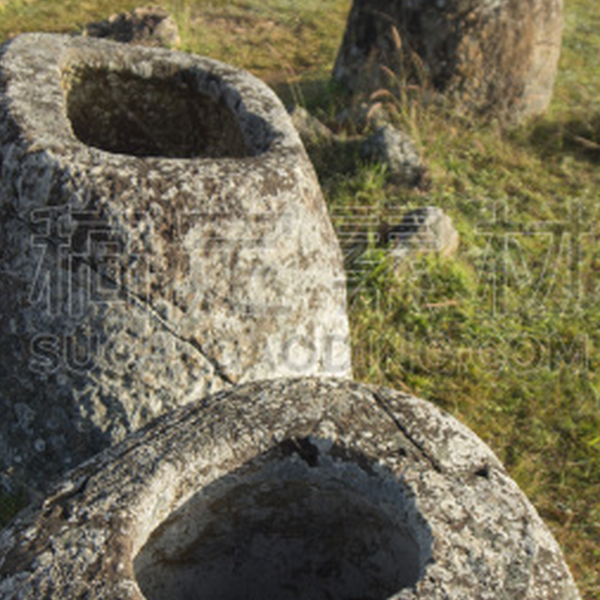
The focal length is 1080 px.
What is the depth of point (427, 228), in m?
5.266
